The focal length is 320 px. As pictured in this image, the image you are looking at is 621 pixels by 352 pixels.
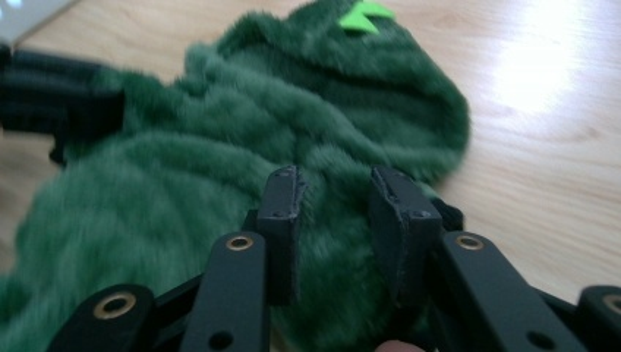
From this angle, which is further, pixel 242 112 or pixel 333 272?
pixel 242 112

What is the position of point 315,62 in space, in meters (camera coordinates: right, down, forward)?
(0.003, -0.053, 0.148)

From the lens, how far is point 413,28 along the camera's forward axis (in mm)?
188

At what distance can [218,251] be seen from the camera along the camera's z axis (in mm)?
66

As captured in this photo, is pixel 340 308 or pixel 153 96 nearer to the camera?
pixel 340 308

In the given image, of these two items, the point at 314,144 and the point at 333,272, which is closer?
the point at 333,272

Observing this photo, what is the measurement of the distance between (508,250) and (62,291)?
0.141m

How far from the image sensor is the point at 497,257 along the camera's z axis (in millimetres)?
63

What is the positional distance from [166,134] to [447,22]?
0.168 m

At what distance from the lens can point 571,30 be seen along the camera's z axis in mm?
171

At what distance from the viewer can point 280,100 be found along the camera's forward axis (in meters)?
0.123

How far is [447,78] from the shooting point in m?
0.127

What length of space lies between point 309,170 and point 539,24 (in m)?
0.168

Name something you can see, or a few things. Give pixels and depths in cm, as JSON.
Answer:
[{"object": "bright green tag", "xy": [362, 16], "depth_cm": 15.8}]

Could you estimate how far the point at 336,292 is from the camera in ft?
0.278

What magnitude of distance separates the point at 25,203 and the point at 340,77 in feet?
0.526

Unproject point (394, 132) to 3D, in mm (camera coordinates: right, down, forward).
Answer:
(34, -17, 129)

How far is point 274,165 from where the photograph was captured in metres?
0.114
